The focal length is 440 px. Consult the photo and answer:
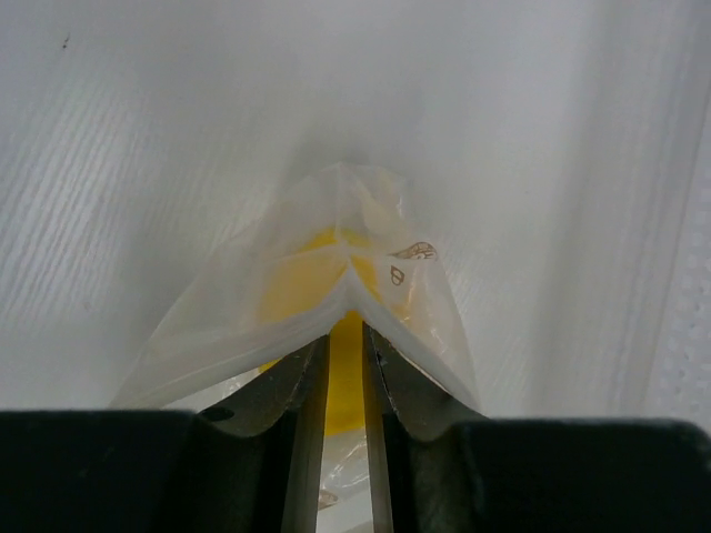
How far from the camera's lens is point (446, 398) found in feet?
0.276

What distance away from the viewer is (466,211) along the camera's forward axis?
21.4 centimetres

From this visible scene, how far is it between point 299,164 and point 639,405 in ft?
0.728

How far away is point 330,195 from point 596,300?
0.490 feet

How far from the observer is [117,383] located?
0.689ft

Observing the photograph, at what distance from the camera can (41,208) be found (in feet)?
0.639

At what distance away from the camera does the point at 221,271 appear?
210mm

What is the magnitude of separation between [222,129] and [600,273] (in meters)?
0.202

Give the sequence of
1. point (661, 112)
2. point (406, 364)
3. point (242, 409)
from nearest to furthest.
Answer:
point (242, 409) < point (406, 364) < point (661, 112)

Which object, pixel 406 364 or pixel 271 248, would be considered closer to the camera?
pixel 406 364

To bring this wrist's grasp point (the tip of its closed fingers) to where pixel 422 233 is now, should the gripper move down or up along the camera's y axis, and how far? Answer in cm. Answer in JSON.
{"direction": "up", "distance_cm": 3.8}

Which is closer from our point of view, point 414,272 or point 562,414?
point 414,272

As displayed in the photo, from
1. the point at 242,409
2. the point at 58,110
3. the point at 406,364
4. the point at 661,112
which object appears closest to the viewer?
the point at 242,409

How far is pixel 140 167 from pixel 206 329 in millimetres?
83

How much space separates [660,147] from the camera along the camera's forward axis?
0.218 m

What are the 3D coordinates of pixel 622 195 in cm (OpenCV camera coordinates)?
(13.7, -3.8, 22.1)

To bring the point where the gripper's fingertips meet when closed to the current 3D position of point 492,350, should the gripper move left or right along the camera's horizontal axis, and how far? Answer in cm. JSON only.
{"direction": "right", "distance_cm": 7.5}

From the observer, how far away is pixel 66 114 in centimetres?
19.0

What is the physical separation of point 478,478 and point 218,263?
19.2 cm

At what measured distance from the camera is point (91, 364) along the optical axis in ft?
0.681

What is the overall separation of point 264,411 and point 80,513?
1.82 inches

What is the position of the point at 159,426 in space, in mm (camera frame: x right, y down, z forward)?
(-15, 12, 33)

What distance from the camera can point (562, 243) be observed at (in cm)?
22.1

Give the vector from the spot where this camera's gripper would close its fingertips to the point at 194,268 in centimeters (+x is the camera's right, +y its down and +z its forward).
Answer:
(-7.2, -2.1, 5.6)

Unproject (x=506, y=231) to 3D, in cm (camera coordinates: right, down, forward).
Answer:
(7.5, -1.9, 21.7)

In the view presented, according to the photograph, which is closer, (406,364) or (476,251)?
(406,364)

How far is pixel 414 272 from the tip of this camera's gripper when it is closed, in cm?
7.6
